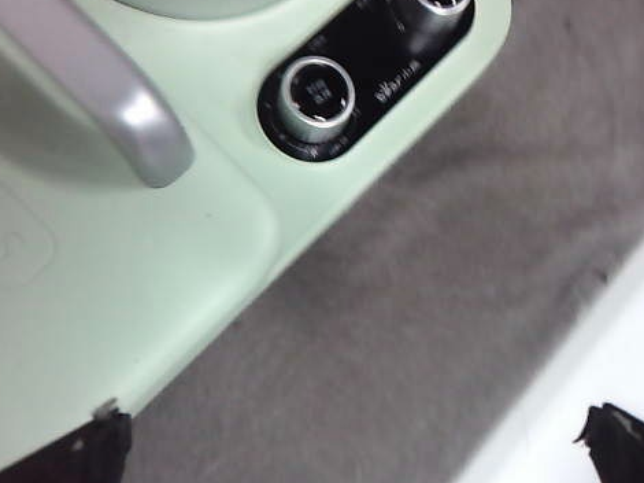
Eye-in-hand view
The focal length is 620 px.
1. Find the distance between point <261, 335> and the camera. Measure in inches.
12.9 inches
2. depth from camera for point <607, 291>
Measure in inches.
14.4 inches
3. What's the depth to point <311, 102>? Measure in inches.
11.0 inches
4. Estimate the camera's range to point <128, 482>. Measure in inches.
12.0 inches
5. Estimate the camera's range to point <372, 310>. Measure in inches.
13.4 inches
6. How far away does point <596, 70> sit from the point where this was shot? Measure in inches.
15.6 inches
7. In this picture, how far from the camera is point <588, 387>? Measure in inches.
13.8 inches
